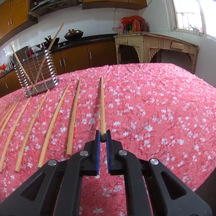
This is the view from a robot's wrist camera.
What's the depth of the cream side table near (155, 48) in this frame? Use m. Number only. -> 0.631
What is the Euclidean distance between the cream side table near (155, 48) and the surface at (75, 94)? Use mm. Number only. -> 726
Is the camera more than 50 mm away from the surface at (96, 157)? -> Yes.
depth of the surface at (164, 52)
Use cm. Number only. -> 126.7
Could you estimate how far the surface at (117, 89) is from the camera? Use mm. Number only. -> 254
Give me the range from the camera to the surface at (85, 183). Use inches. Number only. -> 3.6
